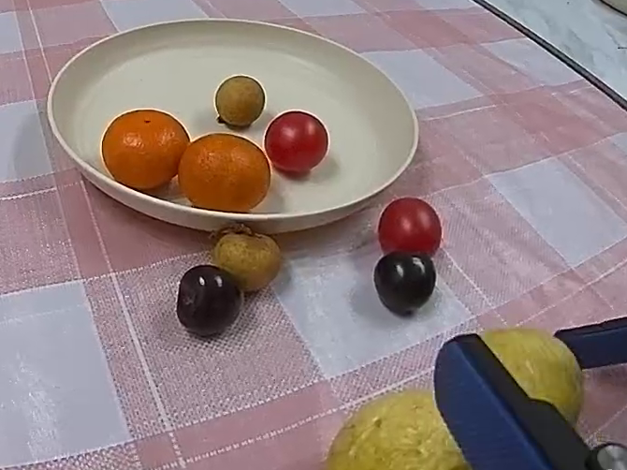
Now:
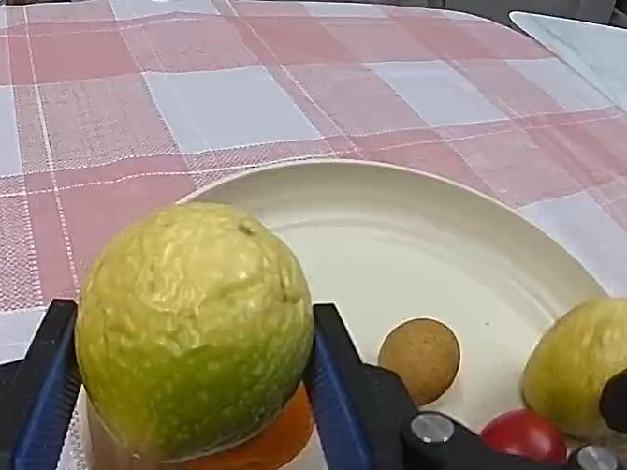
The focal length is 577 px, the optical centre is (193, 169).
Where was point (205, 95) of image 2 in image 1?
[137, 7]
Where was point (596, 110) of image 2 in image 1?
[453, 8]
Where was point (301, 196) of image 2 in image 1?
[181, 39]
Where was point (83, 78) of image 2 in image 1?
[59, 4]
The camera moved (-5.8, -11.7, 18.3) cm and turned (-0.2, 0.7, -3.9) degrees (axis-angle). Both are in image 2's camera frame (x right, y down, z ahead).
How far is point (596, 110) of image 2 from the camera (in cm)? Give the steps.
Match in image 1: (453, 8)
Lens distortion: too large to triangulate
Estimated depth: about 43.1 cm
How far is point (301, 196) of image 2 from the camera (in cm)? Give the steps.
Match in image 1: (181, 39)
Lens distortion: small
Corrected for the turn = (181, 39) rotated by (0.2, -0.7, 3.9) degrees = (183, 36)
Parallax in y = 36 - 196 = -160 px
Pixels from centre = 36 - 169 = -133 px
Depth = (focal length * move down - pixels from centre * move ahead) / parallax = (577 * (-11.7) - (-133) * 18.3) / (-160) = (-6750.9 - (-2433.9)) / (-160) = -4317 / (-160) = 27.0 cm
